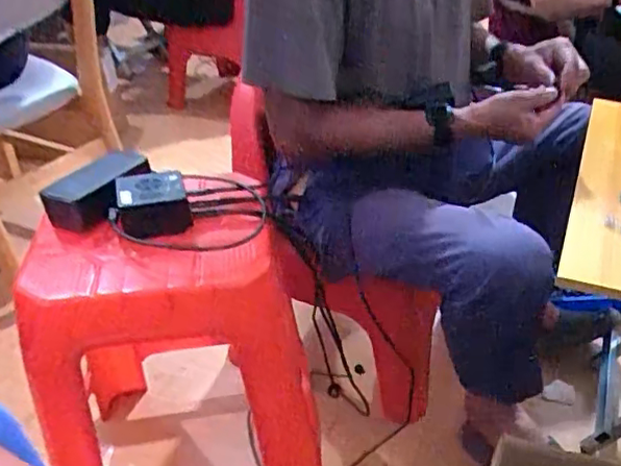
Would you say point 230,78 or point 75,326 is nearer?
point 75,326

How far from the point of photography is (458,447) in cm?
107.7

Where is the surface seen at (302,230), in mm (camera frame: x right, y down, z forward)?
(-9, -2, 1096)

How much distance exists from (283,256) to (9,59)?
928 mm

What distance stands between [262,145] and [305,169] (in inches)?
8.05

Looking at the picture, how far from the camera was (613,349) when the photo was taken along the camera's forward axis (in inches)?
49.00

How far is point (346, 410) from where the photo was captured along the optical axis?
118.9 cm

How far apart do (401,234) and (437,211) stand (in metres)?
0.070

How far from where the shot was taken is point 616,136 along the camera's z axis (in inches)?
40.43

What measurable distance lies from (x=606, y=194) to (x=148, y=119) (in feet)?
7.079

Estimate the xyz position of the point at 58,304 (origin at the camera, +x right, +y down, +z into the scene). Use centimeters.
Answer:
(-28.8, 8.8, 83.0)

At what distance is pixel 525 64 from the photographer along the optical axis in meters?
1.077

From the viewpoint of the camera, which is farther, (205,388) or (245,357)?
(205,388)

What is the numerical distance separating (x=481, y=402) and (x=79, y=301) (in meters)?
0.630

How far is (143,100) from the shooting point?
2817mm

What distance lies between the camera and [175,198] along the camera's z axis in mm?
900

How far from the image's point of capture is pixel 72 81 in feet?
5.624

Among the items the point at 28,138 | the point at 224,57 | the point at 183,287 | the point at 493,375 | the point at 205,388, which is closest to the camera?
the point at 183,287

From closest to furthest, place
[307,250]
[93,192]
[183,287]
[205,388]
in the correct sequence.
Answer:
[183,287], [93,192], [307,250], [205,388]

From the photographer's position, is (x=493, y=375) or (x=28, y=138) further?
(x=28, y=138)

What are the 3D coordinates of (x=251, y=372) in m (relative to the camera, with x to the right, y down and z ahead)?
(-0.074, 0.185, 0.865)

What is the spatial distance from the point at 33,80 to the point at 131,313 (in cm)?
105.9

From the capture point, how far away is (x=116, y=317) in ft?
2.726
